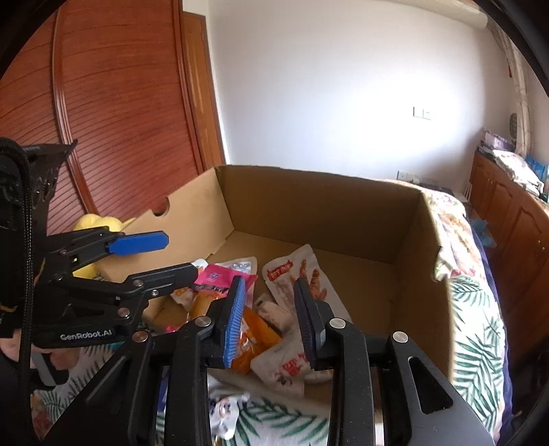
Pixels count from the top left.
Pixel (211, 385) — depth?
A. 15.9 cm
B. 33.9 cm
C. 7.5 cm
A
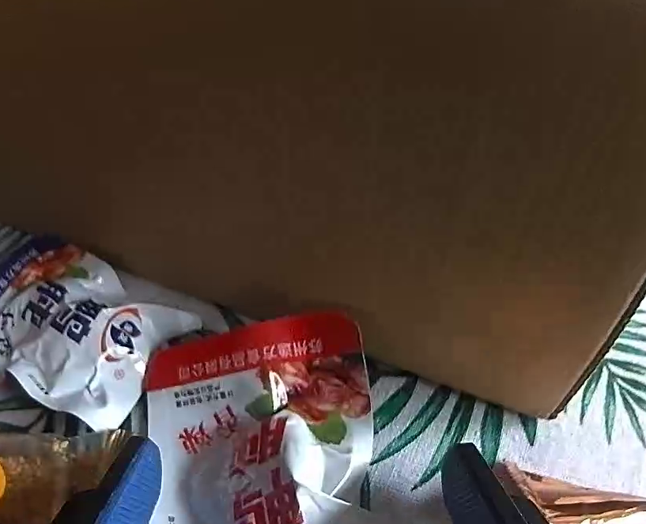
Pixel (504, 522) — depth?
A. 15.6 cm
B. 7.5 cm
B
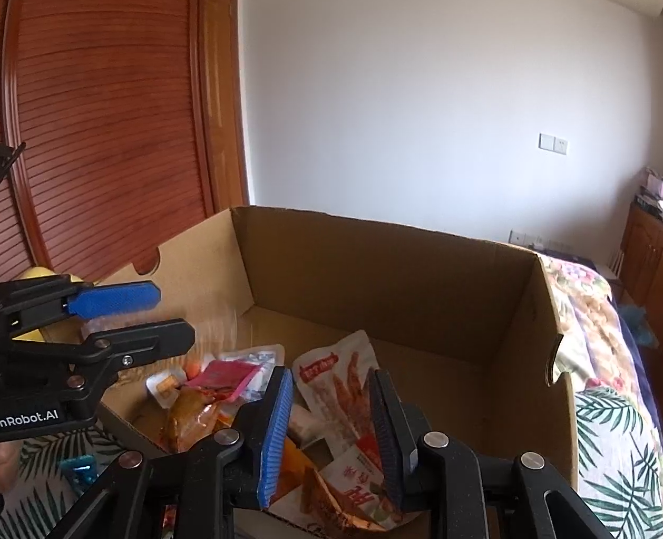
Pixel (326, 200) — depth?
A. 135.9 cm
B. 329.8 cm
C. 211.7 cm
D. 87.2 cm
C
